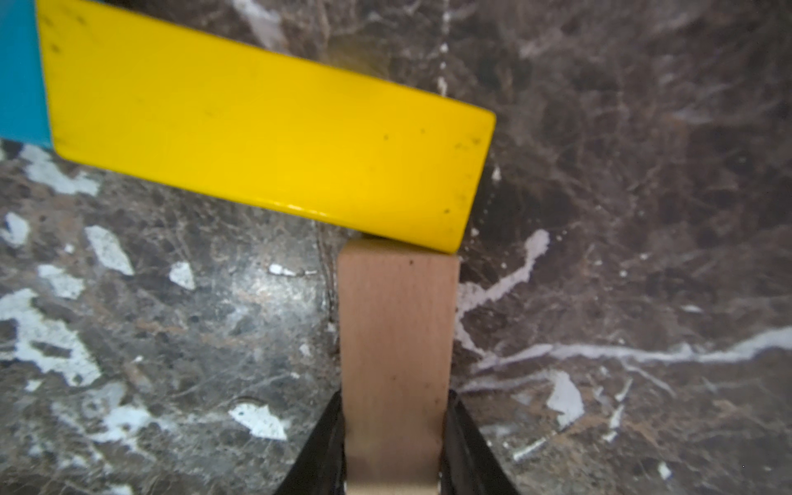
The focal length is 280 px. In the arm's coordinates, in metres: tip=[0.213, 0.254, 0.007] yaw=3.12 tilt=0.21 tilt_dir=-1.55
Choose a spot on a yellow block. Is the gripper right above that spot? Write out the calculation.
Yellow block: at (180, 107)
Going straight down, the gripper lands at: (395, 406)
Offset right in the image ~ -0.044 m
Offset up in the image ~ 0.084 m
Image right, in the arm's axes = (cos(yaw), sin(yaw)) = (cos(3.12), sin(3.12)) = (-1.000, 0.022)
Image up, in the arm's axes = (-sin(yaw), cos(yaw)) = (-0.022, -1.000)
Move = offset right * image right + offset up * image up = -0.044 * (-1.000, 0.022) + 0.084 * (-0.022, -1.000) = (0.042, -0.085) m
New position = tip + move = (0.213, 0.254) + (0.042, -0.085) = (0.255, 0.169) m
Length of the move = sqrt(0.042**2 + (-0.085)**2) = 0.095 m
Lined up (within 0.02 m)? 0.095 >= 0.02, so no
